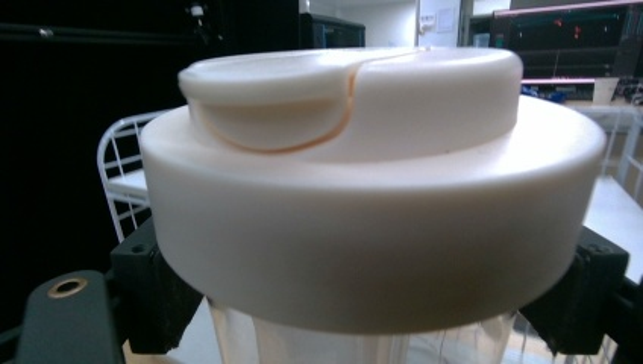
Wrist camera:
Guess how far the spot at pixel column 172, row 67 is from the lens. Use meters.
About 1.346 m
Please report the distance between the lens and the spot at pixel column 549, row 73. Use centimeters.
About 161.5 cm
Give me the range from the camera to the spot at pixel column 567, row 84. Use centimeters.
About 157.6 cm
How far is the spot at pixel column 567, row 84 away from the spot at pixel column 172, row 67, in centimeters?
About 181.6 cm
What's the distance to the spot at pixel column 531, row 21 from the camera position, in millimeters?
About 1603 mm
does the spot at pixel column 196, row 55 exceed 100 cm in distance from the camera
Yes
